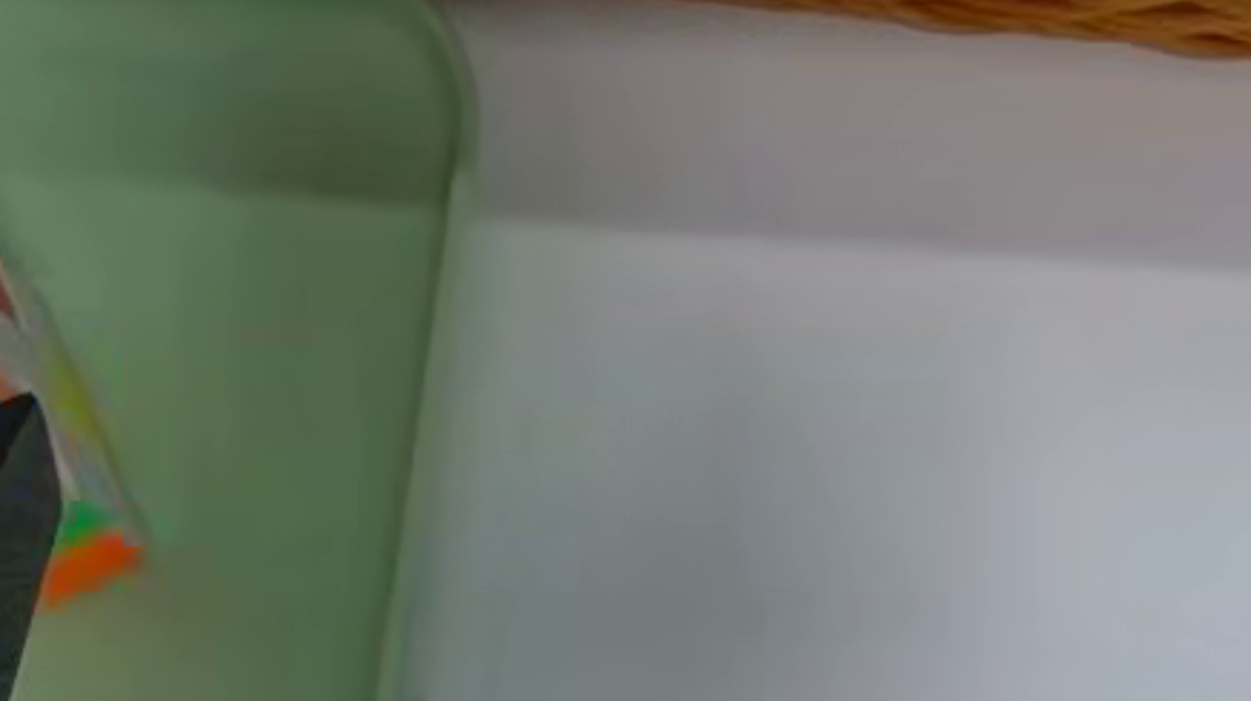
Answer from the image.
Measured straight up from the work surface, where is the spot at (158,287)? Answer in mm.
0 mm
